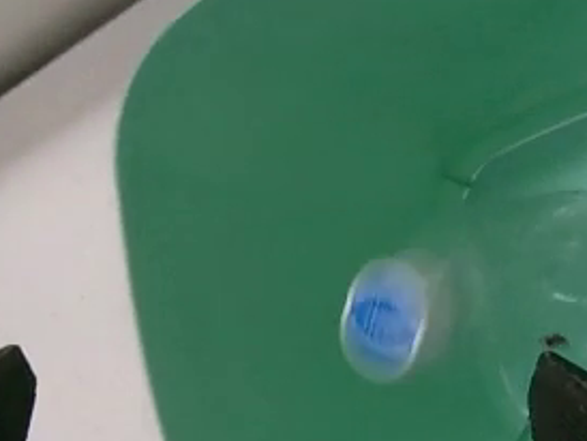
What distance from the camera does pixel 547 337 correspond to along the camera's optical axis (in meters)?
0.46

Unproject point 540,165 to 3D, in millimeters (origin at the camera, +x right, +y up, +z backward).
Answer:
(137, 30, -464)

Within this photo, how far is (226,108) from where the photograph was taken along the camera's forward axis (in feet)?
1.06

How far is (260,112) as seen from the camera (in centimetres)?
33.7

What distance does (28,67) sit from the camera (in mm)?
723

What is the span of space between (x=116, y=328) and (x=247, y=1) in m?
0.39

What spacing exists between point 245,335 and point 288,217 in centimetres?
5.8

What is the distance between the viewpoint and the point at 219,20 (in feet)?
1.02

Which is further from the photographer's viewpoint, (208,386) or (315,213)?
(315,213)

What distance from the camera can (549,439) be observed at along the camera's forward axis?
135mm

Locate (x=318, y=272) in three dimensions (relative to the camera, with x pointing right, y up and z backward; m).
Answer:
(0.011, -0.023, -0.361)

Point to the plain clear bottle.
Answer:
(549, 260)

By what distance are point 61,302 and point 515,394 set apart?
38.5 centimetres

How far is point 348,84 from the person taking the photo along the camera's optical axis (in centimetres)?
37.2

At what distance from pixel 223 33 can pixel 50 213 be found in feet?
1.40

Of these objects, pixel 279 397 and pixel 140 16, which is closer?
pixel 279 397

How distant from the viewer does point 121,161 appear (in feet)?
0.95

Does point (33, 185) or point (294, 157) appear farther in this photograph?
point (33, 185)
